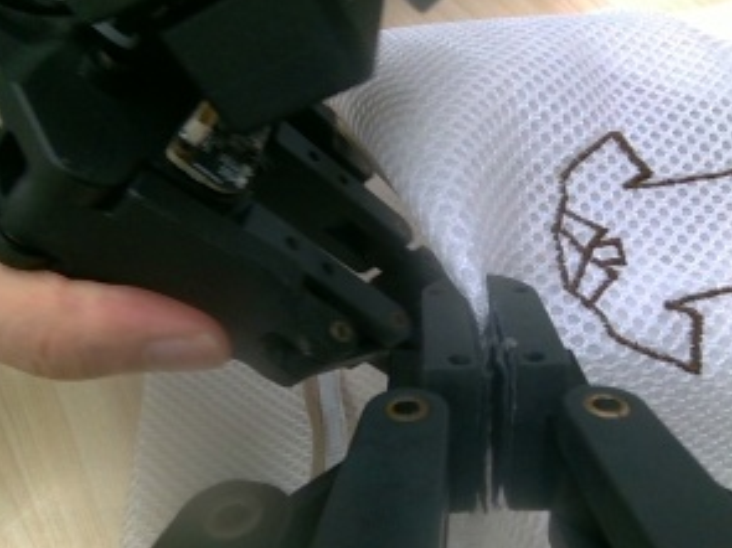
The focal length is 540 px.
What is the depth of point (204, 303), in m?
0.09
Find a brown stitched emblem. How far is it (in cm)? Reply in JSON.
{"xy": [668, 244], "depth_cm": 14.6}
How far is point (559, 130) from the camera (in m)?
0.15
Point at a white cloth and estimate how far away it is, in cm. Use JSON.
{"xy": [686, 164], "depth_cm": 15.3}
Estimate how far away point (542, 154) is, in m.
0.14
